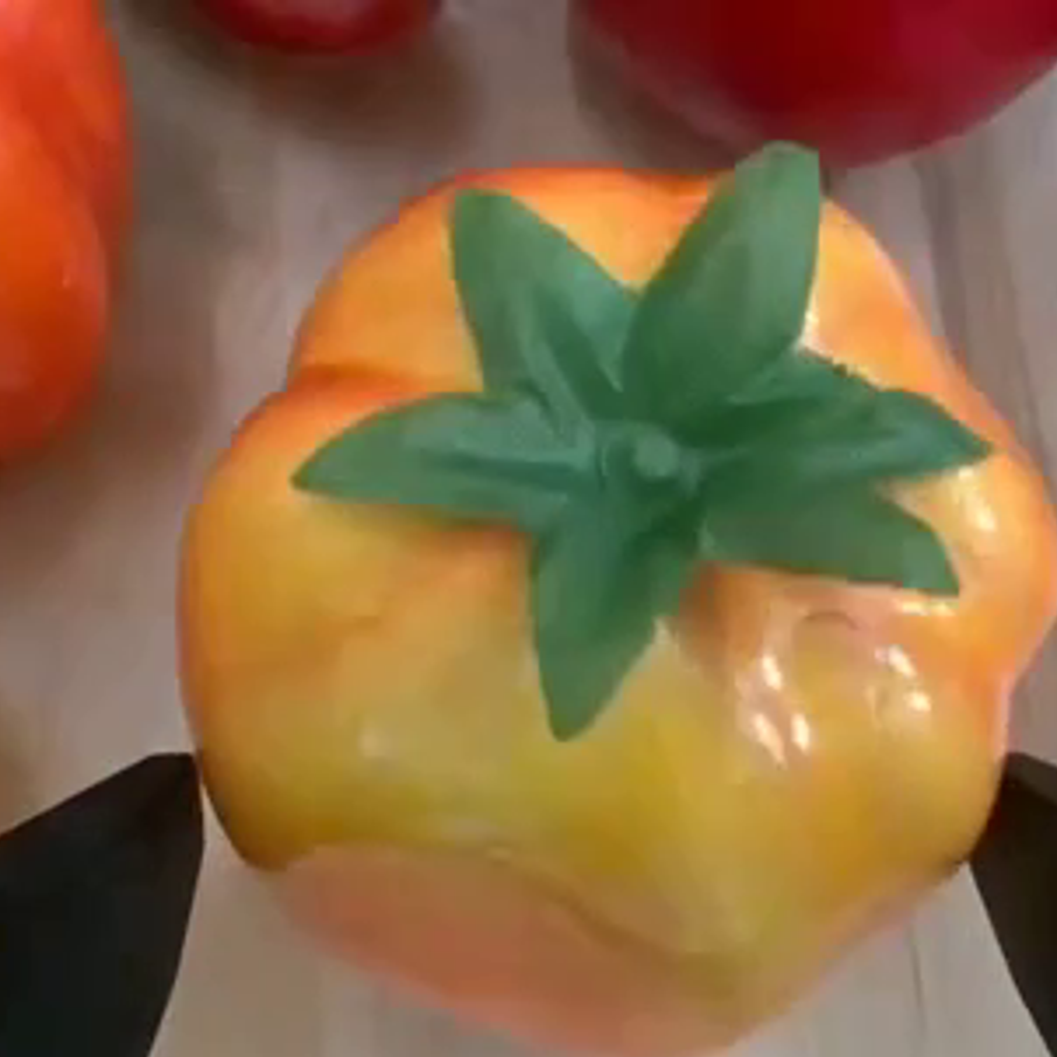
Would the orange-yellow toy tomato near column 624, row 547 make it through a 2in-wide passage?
no
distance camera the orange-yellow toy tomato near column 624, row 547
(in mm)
77mm
